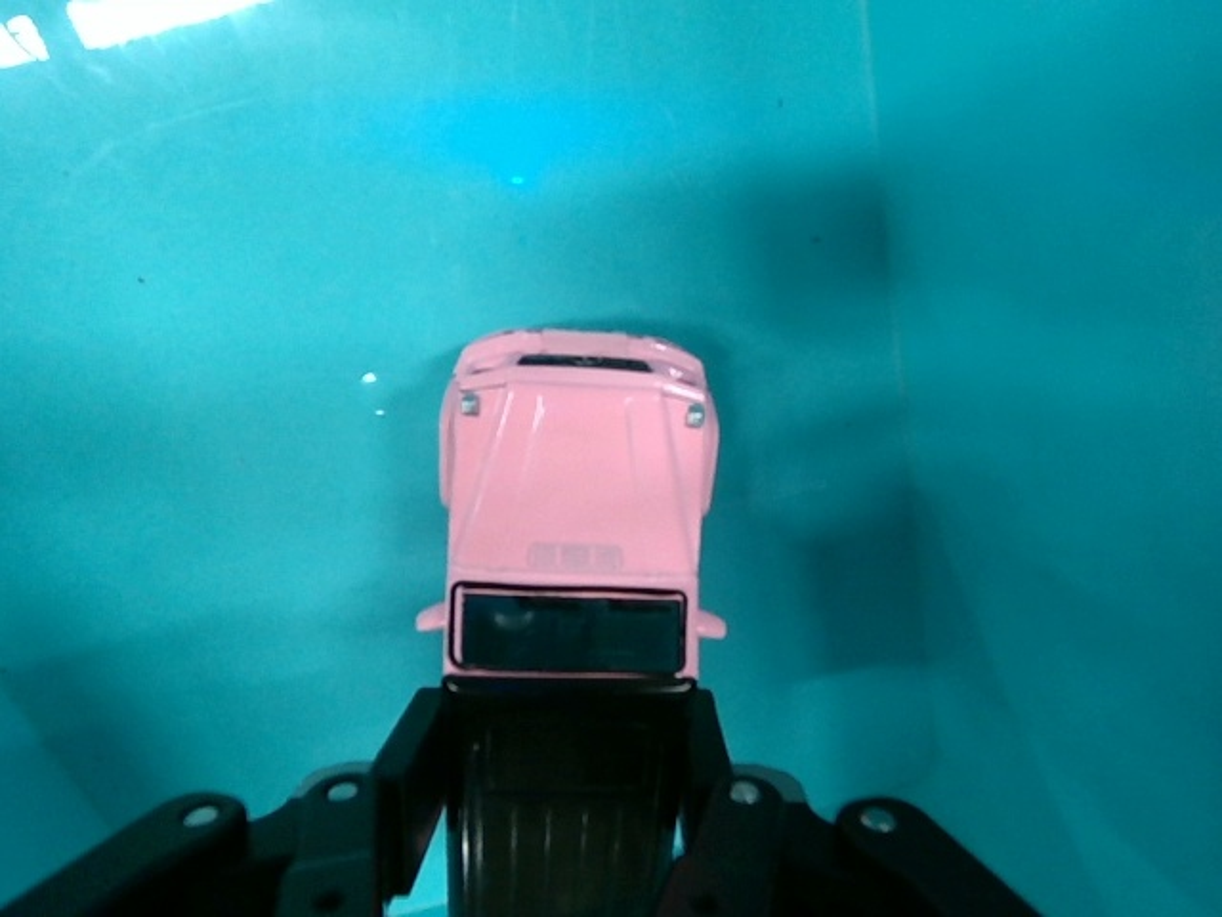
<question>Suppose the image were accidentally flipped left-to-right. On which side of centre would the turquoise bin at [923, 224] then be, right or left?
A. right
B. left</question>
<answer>B</answer>
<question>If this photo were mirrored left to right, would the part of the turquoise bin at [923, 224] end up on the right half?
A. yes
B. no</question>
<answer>B</answer>
